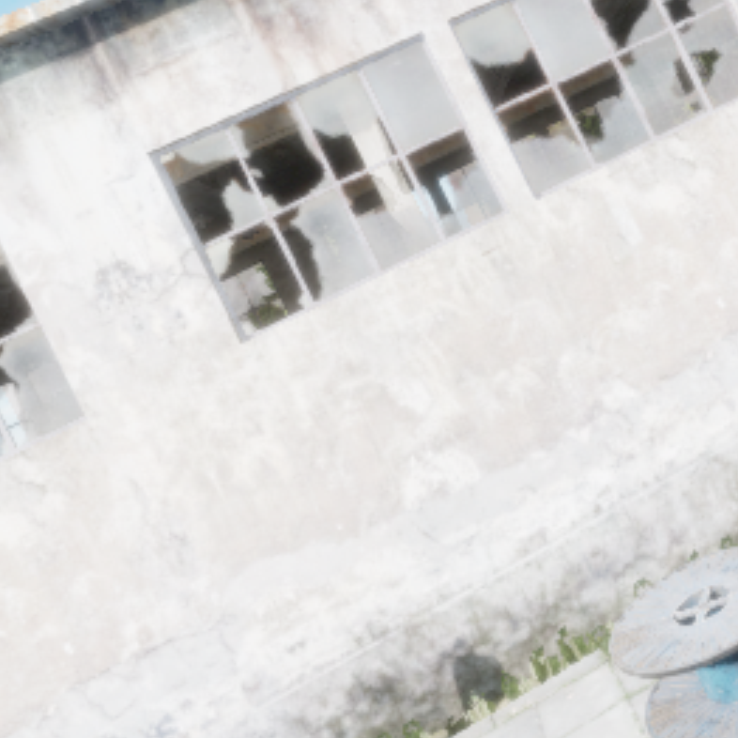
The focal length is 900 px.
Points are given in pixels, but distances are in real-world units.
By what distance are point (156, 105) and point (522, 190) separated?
4.70 meters

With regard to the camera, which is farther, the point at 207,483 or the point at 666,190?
the point at 207,483

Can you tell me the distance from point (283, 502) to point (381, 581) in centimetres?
157

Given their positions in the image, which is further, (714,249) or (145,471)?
(145,471)

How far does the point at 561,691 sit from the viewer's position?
1126cm

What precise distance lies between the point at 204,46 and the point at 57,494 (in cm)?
570

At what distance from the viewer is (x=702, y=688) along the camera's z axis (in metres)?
9.48

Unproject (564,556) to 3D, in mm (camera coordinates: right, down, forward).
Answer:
(2564, 2356, 11881)

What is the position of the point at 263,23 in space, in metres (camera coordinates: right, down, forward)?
(-1.34, -4.43, 11.47)

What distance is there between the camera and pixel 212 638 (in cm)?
1224

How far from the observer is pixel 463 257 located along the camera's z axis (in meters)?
11.6

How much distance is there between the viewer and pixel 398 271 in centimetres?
1166

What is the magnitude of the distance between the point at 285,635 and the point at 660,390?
18.1ft

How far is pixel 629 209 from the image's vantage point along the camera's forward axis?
37.3 ft

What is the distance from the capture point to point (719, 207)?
11.3 m

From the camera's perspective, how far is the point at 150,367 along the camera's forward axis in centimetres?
1197

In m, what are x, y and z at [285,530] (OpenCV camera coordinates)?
(-0.90, 1.89, 12.07)

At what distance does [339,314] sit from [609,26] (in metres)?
20.4

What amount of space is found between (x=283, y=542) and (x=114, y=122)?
5585 mm

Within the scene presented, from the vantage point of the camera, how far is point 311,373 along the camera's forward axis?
11.9 m
